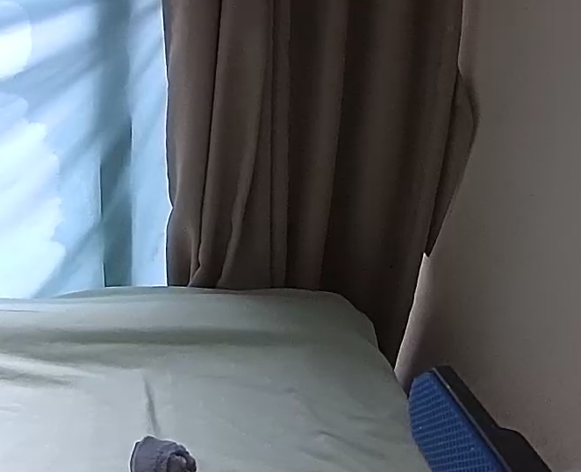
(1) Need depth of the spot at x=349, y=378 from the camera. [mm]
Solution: I'd estimate 870 millimeters.
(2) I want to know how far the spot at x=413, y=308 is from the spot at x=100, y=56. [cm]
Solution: It comes to 84.7 centimeters.
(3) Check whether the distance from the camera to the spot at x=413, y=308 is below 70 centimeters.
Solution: No.
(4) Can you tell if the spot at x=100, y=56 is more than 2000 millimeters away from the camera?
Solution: No.
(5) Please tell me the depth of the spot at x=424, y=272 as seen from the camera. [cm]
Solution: The spot at x=424, y=272 sits about 112.4 centimeters away.
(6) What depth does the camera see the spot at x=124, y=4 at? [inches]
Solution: 37.9 inches.
